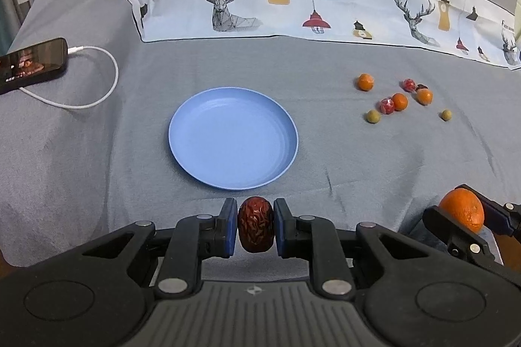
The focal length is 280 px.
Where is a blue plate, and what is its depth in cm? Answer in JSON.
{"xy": [232, 138], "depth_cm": 43.5}
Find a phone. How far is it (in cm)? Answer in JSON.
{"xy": [42, 62], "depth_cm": 26.3}
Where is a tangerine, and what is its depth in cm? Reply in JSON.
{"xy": [459, 202], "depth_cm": 14.2}
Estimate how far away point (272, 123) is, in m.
0.46
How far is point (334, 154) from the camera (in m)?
0.44
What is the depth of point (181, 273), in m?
0.06
